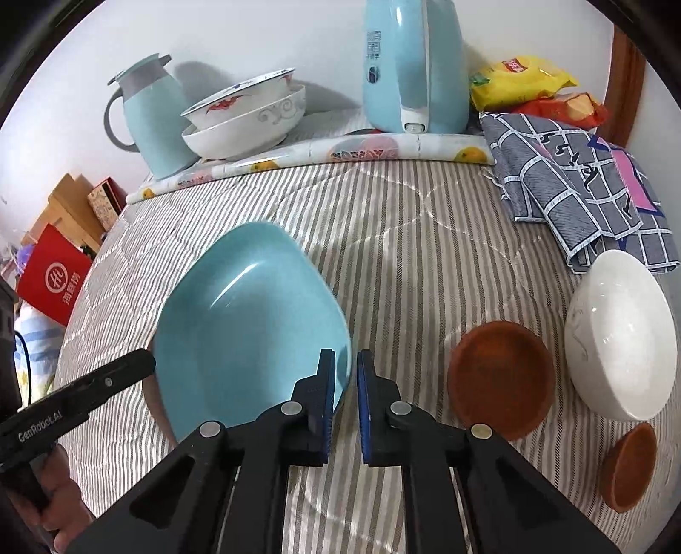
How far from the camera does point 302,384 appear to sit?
3.60 inches

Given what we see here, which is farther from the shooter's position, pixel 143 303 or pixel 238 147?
pixel 238 147

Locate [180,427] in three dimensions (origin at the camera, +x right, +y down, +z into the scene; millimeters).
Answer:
(-109, 90, 130)

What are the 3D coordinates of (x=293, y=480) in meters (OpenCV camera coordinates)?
(-0.034, 0.123, 0.135)

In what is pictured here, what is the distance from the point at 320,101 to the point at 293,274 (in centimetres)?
38.3

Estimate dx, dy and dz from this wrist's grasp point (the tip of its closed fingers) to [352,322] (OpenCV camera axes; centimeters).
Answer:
(0.4, -1.4, 5.6)

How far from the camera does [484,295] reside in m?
0.18

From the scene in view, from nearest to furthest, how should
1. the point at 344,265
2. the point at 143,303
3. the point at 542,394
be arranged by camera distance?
the point at 542,394, the point at 344,265, the point at 143,303

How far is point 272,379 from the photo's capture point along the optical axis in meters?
0.15

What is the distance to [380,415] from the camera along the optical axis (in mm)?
76

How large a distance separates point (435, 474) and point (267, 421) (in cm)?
5.0

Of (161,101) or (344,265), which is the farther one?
(161,101)

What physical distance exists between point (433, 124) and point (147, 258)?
1.299 feet

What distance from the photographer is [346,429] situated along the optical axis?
14.9 centimetres

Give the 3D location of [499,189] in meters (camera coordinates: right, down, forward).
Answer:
(0.162, -0.107, 0.229)

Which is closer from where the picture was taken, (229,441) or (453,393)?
(229,441)

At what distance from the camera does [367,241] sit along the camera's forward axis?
21.9 centimetres

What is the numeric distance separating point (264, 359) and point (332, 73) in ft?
1.45

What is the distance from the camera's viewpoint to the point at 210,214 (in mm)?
281

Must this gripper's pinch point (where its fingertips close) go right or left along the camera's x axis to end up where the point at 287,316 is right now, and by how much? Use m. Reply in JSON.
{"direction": "left", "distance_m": 0.038}

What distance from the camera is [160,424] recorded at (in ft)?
0.41

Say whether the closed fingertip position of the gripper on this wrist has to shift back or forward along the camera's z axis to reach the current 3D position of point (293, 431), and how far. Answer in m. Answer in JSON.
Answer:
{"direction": "back", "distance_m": 0.059}

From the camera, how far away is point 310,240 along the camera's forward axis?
0.757 ft

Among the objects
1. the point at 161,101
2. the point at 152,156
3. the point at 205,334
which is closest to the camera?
the point at 205,334

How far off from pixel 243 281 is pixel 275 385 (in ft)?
0.26

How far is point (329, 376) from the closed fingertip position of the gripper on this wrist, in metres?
0.03

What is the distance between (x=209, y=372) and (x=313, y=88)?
453mm
